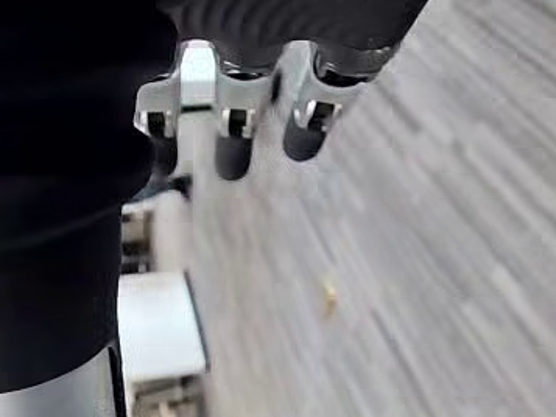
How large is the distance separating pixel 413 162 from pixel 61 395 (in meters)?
1.144

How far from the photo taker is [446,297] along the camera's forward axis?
107.0cm

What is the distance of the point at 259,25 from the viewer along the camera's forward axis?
0.103 m

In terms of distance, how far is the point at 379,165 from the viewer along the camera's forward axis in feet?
4.171

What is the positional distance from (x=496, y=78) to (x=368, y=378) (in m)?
0.831

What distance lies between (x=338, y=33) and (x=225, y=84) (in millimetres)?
49

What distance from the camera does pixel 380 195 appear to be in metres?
1.279

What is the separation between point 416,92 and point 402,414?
78.1 cm

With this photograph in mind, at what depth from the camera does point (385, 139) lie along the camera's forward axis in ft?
4.085

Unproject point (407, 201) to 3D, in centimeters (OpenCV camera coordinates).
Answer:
(28.9, -0.9, 117.7)

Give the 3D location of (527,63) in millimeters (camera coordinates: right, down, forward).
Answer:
(387, -223, 894)

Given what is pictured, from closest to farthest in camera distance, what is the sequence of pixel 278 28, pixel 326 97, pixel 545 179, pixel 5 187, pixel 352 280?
pixel 5 187 < pixel 278 28 < pixel 326 97 < pixel 545 179 < pixel 352 280

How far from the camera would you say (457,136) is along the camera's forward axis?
1036 millimetres

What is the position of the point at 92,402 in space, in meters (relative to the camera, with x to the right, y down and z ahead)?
(-0.030, 0.031, 0.069)

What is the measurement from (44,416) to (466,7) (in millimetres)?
1084

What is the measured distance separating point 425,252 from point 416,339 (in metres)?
0.216

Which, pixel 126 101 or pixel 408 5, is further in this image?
pixel 408 5

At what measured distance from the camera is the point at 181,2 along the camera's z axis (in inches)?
2.86

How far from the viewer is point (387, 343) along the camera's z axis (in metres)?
1.279

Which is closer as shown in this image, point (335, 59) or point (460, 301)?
point (335, 59)

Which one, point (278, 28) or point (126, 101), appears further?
point (278, 28)

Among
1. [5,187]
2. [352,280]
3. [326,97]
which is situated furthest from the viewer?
[352,280]

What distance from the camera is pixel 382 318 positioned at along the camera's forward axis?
4.258ft
